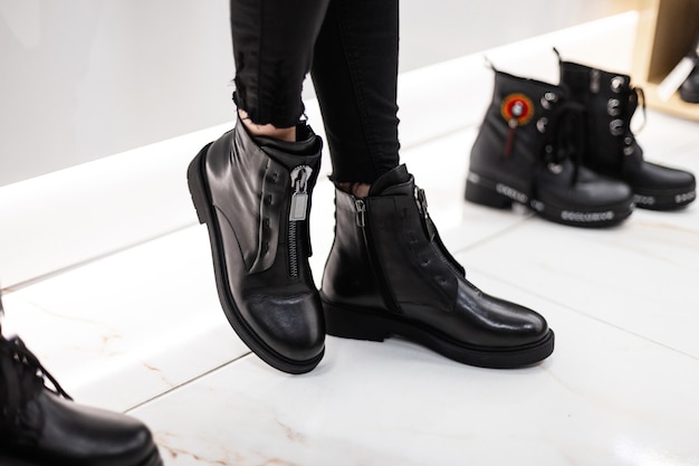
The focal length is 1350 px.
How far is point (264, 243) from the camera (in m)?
1.44
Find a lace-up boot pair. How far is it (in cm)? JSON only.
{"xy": [570, 150], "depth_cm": 188.8}
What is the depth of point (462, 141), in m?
2.28
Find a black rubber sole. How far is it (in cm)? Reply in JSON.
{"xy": [430, 339], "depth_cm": 153.4}
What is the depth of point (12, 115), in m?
1.64
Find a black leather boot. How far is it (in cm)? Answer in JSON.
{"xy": [264, 241], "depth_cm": 144.1}
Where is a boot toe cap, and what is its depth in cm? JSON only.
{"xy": [289, 324], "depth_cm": 144.1}
